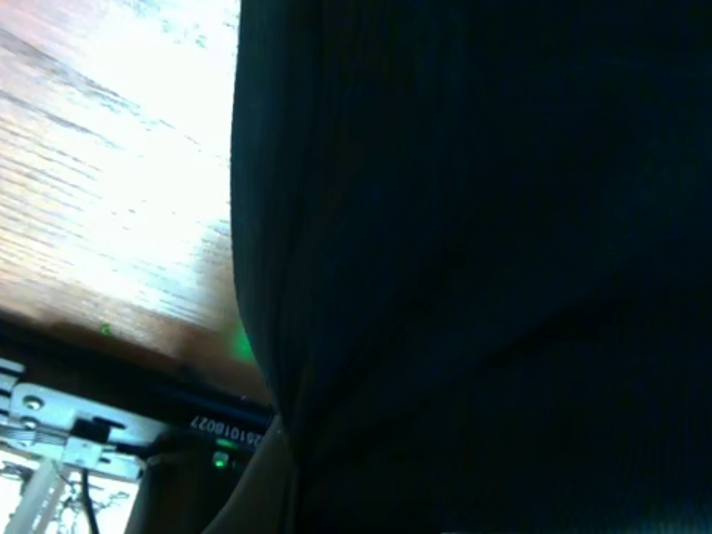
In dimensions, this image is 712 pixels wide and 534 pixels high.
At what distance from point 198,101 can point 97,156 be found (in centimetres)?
4.4

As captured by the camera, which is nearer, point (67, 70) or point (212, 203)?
point (67, 70)

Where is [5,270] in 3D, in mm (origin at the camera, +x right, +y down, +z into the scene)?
(-152, 2, 196)

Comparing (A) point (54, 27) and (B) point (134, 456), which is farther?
(B) point (134, 456)

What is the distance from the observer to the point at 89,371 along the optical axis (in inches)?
8.87

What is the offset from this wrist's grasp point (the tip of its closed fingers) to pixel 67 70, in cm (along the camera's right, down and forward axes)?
(-8.1, -9.5, 4.8)

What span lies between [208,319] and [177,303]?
0.016 meters

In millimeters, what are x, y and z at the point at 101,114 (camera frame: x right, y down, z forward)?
(-84, -50, 152)

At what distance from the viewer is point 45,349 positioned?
0.222 metres

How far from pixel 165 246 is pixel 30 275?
67 millimetres

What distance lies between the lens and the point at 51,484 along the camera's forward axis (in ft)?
0.706

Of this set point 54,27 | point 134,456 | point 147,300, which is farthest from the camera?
point 134,456

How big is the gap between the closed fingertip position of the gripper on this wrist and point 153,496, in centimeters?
17.6

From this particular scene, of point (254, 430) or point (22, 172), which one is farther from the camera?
point (254, 430)

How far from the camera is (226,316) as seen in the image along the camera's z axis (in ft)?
0.709

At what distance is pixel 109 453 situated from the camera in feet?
0.746

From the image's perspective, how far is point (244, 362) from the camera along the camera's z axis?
0.781 ft

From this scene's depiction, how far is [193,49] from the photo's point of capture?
0.458 feet

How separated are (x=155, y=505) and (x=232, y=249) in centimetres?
14.1

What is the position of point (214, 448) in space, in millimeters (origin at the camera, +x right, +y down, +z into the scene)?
(-70, 89, 232)

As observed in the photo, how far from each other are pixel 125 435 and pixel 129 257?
0.095m

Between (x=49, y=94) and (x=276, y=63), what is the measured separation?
0.075 m

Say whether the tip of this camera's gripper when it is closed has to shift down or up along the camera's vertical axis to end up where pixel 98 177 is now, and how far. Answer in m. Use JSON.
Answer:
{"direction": "up", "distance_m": 0.066}

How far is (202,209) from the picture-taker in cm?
17.8

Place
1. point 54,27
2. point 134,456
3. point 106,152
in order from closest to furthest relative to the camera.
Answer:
point 54,27 → point 106,152 → point 134,456

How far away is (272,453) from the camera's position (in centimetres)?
7.3
